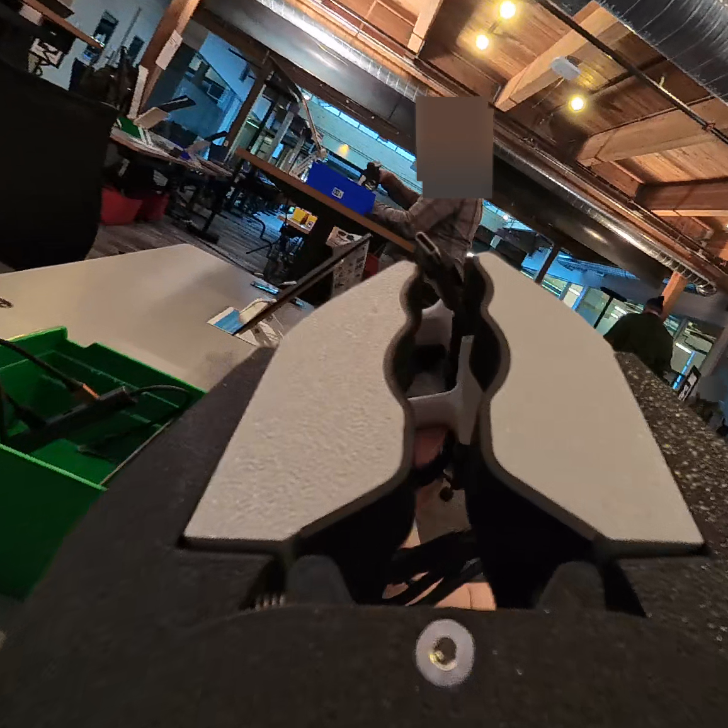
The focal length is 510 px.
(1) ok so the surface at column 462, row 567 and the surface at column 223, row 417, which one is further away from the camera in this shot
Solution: surface at column 462, row 567
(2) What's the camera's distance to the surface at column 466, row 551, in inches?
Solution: 9.0
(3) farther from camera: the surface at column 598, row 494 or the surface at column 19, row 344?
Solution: surface at column 19, row 344
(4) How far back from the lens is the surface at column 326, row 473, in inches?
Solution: 3.0
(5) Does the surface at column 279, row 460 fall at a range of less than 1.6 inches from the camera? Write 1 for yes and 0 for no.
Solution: 0
